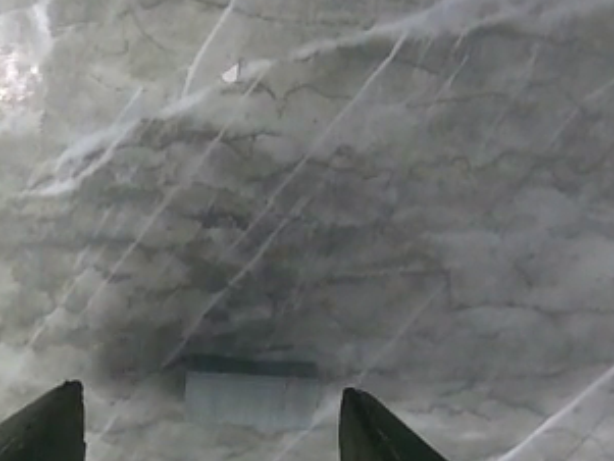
(1) Point (488, 23) and point (400, 309): how much farther off is the second one?
Solution: Depth difference is 2.3 centimeters.
(2) how far away is point (400, 309) from point (488, 23)
Solution: About 5.4 centimeters, straight-line.
(3) Measured from the camera, is point (374, 78) farther than point (227, 372)? (Y/N)
Solution: N
(4) What's the range from the camera to point (174, 141)?
Solution: 13.6 centimeters.
(5) What's the camera depth reading for point (192, 202)?
Solution: Its depth is about 14.2 centimeters.
(6) Point (478, 335) — depth?
Solution: The camera is 16.0 centimeters from point (478, 335).
(7) Please estimate how far point (478, 335) lies from point (174, 141).
Solution: Just about 7.0 centimeters.
(8) Q: distance between point (227, 372) and point (374, 78)?
Solution: It's about 6.4 centimeters.
